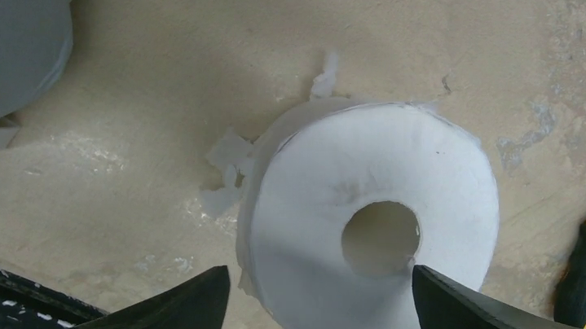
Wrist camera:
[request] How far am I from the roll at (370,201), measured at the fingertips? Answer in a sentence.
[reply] The separation between the fingertips and the roll at (370,201) measures 0.035 metres.
